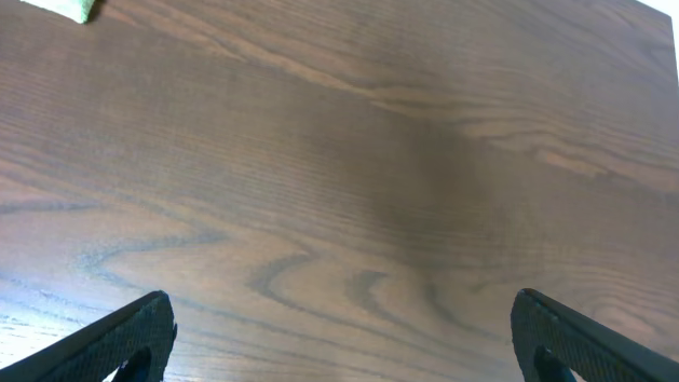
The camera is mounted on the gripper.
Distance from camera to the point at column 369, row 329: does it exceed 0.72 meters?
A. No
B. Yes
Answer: A
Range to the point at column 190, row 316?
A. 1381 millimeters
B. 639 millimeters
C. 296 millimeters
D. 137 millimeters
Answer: C
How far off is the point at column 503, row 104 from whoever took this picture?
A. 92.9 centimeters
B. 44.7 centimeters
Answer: B
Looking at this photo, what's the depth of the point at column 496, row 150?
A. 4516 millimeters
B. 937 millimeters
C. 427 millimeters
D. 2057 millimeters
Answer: C
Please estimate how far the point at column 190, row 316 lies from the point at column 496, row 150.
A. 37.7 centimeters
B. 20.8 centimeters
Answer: A
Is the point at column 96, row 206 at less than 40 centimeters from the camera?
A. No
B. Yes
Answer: B
